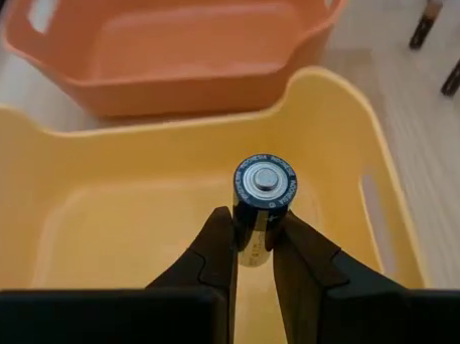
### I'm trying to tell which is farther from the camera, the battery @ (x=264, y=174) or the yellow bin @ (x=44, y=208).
The yellow bin.

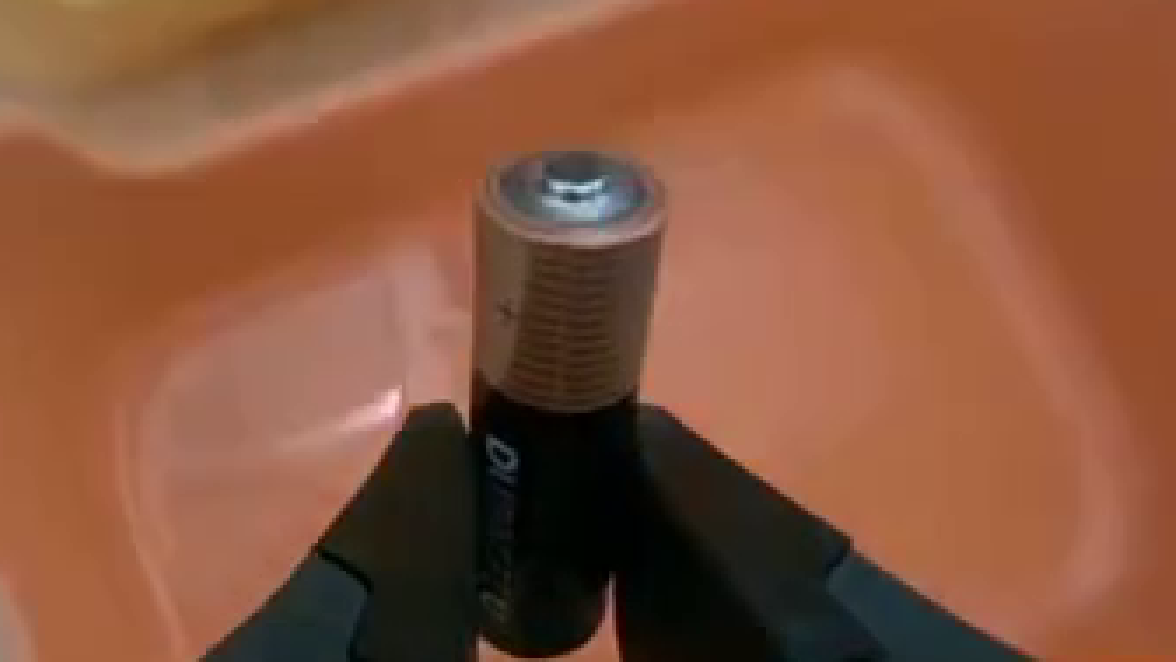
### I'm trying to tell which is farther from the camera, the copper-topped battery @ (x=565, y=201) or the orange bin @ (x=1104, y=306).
The orange bin.

